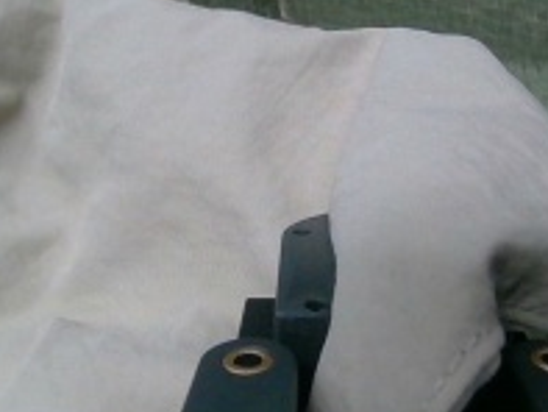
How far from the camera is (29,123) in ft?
0.60

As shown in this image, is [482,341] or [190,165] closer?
[482,341]

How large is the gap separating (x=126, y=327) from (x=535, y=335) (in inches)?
3.65

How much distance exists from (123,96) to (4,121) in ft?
0.14

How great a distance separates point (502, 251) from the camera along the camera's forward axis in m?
0.07

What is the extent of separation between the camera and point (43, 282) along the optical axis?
16.5 cm

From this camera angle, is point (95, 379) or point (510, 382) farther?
point (95, 379)

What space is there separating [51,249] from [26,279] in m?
0.01

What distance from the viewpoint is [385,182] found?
0.279 feet

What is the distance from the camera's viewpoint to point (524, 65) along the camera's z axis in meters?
0.39

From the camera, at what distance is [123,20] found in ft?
0.59

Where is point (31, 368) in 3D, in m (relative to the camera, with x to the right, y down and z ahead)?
(-0.057, 0.038, 0.143)

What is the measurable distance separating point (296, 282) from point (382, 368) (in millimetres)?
21

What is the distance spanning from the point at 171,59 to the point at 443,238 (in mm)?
114

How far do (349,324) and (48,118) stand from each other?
5.24 inches

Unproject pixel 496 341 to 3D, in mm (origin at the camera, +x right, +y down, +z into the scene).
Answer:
(27, 16, 70)

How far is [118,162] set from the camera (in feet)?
0.54

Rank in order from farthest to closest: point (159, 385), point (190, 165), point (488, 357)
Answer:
point (190, 165), point (159, 385), point (488, 357)

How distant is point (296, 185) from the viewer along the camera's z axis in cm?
13.4

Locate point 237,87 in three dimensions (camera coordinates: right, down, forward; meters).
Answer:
(-0.009, -0.029, 0.150)

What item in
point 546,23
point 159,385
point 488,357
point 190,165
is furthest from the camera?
point 546,23

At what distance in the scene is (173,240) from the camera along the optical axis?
148 mm
